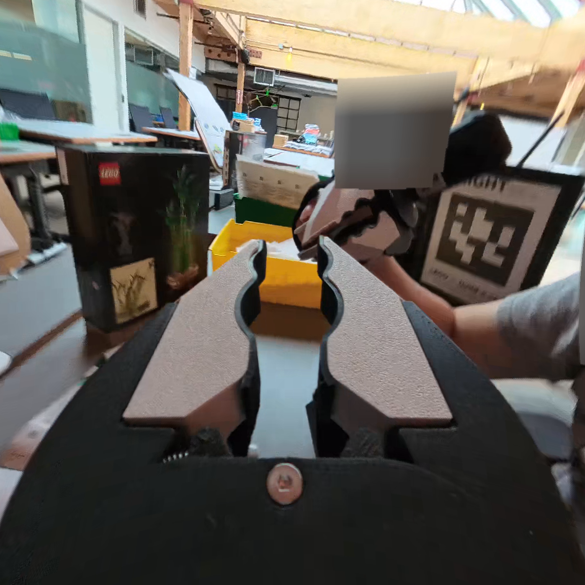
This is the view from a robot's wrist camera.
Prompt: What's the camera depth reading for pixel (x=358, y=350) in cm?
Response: 8.0

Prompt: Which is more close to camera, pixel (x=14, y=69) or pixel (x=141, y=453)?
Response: pixel (x=141, y=453)

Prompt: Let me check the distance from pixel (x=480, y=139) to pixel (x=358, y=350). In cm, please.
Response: 22.7

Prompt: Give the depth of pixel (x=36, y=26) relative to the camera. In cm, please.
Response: 402.6

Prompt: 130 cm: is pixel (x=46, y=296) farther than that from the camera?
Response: No

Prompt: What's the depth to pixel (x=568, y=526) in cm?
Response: 5.1

